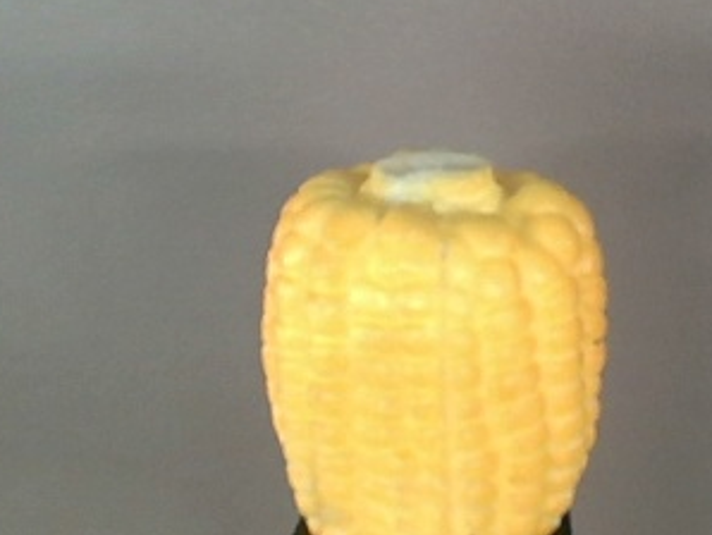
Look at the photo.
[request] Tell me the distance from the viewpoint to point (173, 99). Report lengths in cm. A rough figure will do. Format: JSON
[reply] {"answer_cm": 25}
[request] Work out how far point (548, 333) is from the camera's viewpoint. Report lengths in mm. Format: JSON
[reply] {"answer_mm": 115}
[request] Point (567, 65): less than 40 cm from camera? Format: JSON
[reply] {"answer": true}
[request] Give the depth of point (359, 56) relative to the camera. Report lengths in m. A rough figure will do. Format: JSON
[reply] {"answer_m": 0.23}
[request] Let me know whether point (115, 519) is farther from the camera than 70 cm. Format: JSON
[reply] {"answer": false}
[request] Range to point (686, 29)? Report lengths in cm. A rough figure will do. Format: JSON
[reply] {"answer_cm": 22}
